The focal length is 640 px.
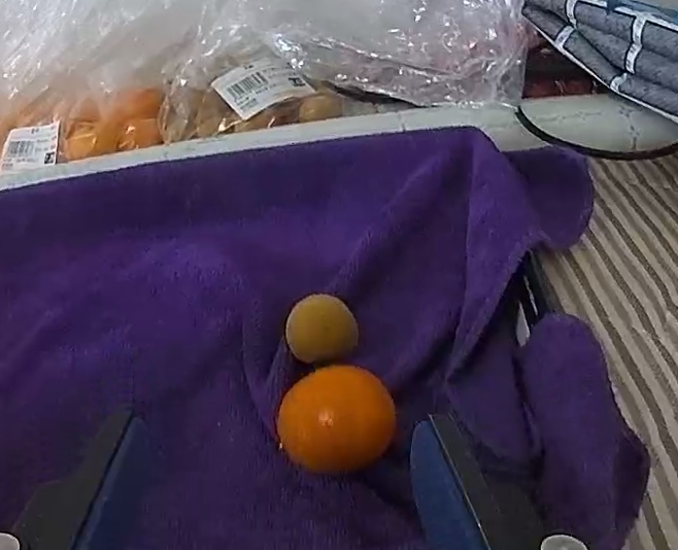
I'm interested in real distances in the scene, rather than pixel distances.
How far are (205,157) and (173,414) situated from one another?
0.443ft

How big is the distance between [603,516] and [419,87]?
0.762ft

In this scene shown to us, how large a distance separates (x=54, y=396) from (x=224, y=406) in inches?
2.82

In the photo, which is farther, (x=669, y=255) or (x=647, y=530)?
(x=669, y=255)

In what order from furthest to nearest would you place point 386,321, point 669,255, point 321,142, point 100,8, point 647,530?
point 100,8, point 321,142, point 669,255, point 386,321, point 647,530

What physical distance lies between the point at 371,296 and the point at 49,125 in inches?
10.45

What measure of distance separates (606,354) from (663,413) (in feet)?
0.107

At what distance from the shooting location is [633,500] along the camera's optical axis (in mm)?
158

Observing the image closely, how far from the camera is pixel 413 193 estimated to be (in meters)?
0.266

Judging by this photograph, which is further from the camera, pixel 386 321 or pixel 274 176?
pixel 274 176

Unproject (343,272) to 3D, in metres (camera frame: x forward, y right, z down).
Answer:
(0.244, 0.002, -0.001)

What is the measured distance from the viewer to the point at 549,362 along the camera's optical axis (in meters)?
0.176

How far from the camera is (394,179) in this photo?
0.909 ft

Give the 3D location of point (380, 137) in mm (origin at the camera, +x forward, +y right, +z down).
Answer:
(285, 20, -62)

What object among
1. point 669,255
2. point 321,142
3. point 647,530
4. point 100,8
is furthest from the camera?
point 100,8

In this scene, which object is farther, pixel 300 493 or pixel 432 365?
pixel 432 365

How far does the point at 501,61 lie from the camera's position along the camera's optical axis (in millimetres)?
290

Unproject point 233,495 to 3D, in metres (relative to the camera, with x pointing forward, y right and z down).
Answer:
(0.182, -0.031, 0.067)

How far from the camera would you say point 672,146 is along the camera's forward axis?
0.284 meters

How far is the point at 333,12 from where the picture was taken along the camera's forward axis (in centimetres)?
34.0

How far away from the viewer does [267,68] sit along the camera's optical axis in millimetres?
365

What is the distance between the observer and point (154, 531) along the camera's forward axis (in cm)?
17.4

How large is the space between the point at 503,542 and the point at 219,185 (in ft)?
0.790
